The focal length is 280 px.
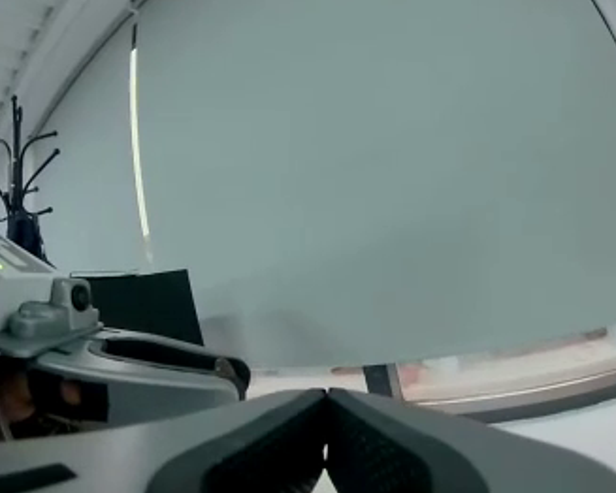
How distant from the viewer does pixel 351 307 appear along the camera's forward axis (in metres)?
0.751

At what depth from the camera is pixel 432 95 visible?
24.76 inches

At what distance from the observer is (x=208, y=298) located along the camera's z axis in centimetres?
97.6

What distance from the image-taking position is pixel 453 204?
24.66 inches

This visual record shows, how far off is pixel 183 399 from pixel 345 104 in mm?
777

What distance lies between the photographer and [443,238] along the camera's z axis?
0.640 metres

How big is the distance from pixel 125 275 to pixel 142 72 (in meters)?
1.081

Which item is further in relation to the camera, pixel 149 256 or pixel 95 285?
pixel 149 256

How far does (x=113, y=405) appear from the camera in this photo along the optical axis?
0.105m

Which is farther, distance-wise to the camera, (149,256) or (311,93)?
(149,256)

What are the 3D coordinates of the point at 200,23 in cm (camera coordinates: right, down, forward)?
(-44.6, -88.9, 95.8)

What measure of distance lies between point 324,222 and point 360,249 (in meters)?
0.122

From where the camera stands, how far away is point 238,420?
7.5 cm

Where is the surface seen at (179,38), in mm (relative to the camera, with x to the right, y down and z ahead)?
(-550, -865, 1010)

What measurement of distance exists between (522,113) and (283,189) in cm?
66.1

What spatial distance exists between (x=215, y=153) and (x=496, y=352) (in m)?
1.174

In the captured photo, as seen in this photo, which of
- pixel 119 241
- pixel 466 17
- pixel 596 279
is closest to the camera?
pixel 596 279

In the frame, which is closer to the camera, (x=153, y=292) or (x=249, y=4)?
(x=153, y=292)

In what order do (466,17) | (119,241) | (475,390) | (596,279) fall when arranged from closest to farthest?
(596,279) → (466,17) → (475,390) → (119,241)

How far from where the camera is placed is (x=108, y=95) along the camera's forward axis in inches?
49.71

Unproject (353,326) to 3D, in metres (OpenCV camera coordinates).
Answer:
(0.121, 0.218, 0.751)

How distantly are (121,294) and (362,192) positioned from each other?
61.3cm

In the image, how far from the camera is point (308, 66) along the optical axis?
769 mm
